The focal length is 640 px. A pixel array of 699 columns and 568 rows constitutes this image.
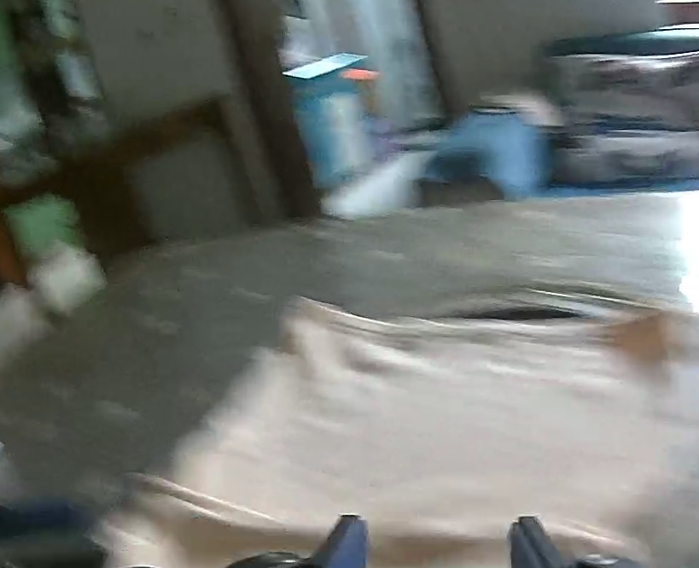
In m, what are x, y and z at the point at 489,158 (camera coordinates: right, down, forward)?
(0.300, -0.281, 1.360)

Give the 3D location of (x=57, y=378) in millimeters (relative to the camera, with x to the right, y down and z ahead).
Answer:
(-294, 84, 582)

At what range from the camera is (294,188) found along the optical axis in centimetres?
264.2

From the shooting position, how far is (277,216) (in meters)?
2.68

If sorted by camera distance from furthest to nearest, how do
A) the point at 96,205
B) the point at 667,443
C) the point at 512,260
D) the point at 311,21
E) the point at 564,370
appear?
the point at 311,21 → the point at 96,205 → the point at 512,260 → the point at 564,370 → the point at 667,443

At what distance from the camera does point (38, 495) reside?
0.40 meters

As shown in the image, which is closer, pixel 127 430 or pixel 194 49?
pixel 127 430

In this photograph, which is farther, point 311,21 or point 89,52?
point 311,21

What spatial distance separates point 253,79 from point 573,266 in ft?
7.21

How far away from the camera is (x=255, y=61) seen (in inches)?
95.69

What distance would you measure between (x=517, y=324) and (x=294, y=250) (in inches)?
13.06

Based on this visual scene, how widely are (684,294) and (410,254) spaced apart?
25.9 cm

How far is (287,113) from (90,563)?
8.182 ft

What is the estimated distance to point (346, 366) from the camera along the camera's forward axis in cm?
43.2

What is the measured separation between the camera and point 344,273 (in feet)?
1.93

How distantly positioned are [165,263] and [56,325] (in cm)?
16.4

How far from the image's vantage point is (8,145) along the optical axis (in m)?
4.29

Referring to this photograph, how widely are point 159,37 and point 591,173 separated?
1911 millimetres

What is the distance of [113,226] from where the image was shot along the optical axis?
2.98m

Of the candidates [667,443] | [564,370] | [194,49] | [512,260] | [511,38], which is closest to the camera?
[667,443]

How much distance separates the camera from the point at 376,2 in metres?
4.21

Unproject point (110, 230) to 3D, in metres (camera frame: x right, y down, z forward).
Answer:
(-1.189, -0.292, 3.004)

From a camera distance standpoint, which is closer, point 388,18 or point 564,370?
point 564,370
